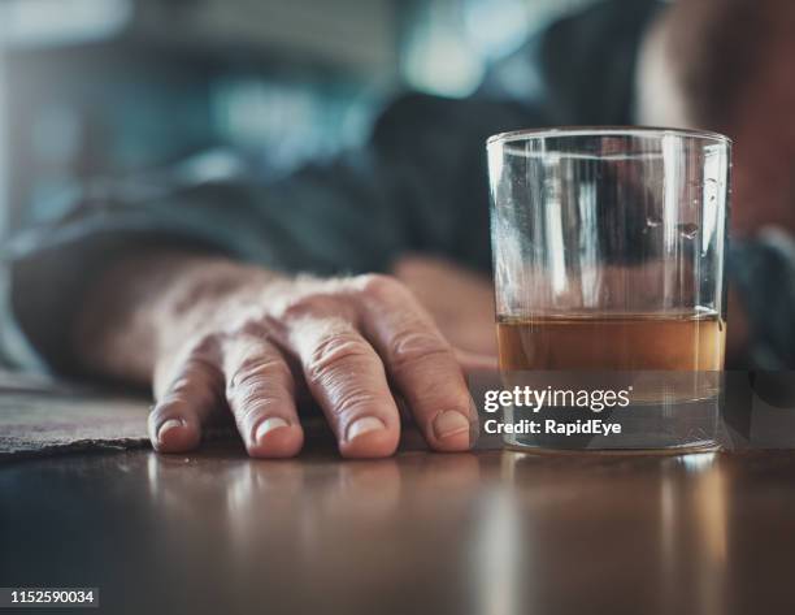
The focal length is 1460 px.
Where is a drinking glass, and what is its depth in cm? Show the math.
Location: (612, 281)
Endpoints: (602, 128), (622, 447)
Size in pixels = √((622 - 602)² + (447 - 128)²) = 320 px
Physical size ≈ 9.9 cm
Distance from the camera = focal length × physical size / size in pixels = 1460 × 9.9 / 320 = 45.2 cm
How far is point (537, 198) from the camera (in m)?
0.455
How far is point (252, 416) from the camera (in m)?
0.476
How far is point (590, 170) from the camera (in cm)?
44.7
